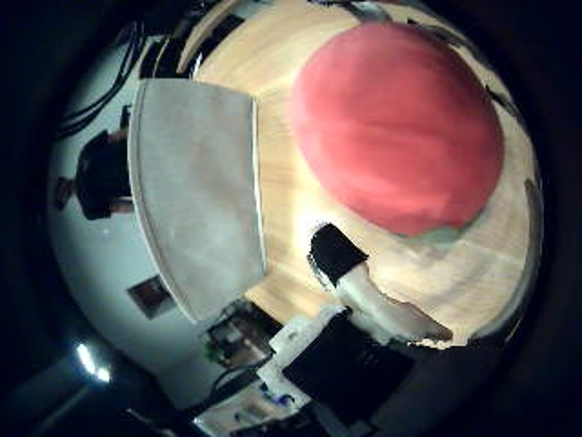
Q1. Need depth of point (246, 179) from the camera. Answer in inches. Digits only.
A1. 7

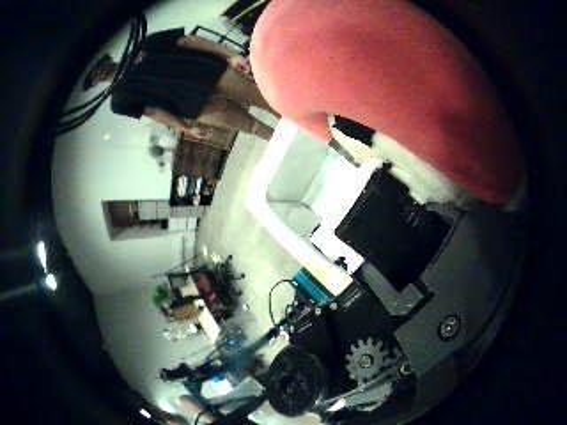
Q2. Need depth of point (174, 264) from the camera. Answer in inches. Digits only.
A2. 112

